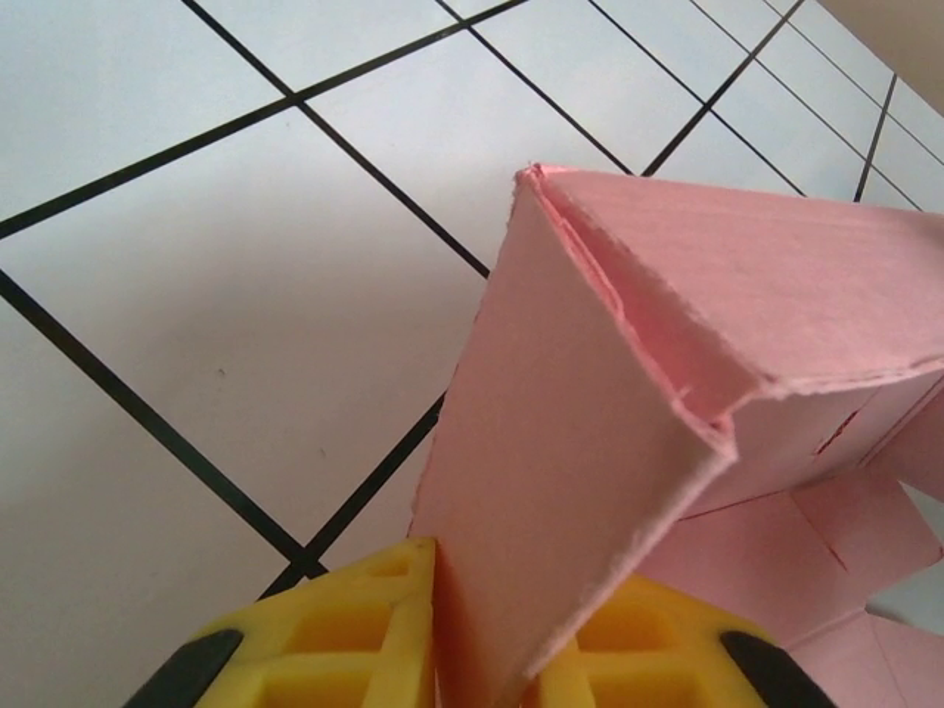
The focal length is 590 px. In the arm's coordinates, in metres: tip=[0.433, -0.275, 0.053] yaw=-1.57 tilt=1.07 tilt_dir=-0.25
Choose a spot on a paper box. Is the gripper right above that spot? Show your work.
Paper box: at (590, 400)
Spot straight below the gripper: (478, 569)
Gap right in the picture ≈ -0.009 m, after correcting for the viewing angle (in raw pixels, the point is right of the landing spot)
Gap up in the picture ≈ 0.007 m
Picture right, in the arm's axes = (cos(yaw), sin(yaw)) = (cos(-1.57), sin(-1.57)) = (0.001, -1.000)
Picture up, in the arm's axes = (-sin(yaw), cos(yaw)) = (1.000, 0.001)
Move = gap right * picture right + gap up * picture up = -0.009 * (0.001, -1.000) + 0.007 * (1.000, 0.001) = (0.007, 0.009) m
New position = tip + move = (0.433, -0.275) + (0.007, 0.009) = (0.440, -0.266) m
Distance to move = sqrt(0.007^2 + 0.009^2) = 0.011 m
Lined up (within 0.02 m)? 0.011 < 0.02, so yes
